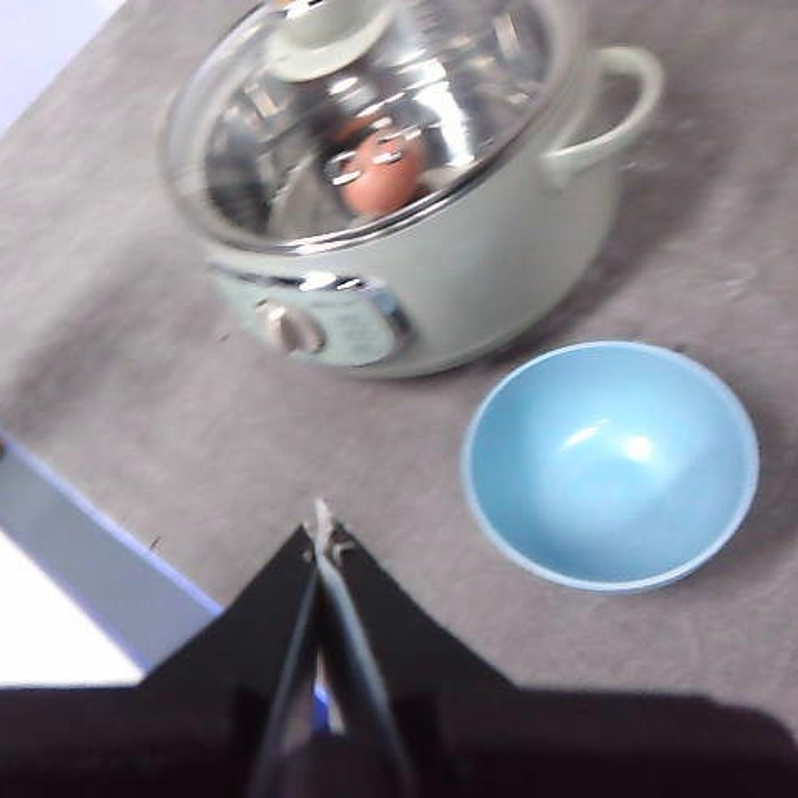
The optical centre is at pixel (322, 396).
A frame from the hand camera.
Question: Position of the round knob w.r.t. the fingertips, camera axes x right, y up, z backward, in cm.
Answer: (-1.8, 6.2, -26.3)

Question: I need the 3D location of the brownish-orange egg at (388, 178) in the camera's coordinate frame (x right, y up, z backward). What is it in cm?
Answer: (3.8, 12.8, -43.9)

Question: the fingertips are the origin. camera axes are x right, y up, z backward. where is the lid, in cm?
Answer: (0.7, 21.2, -36.6)

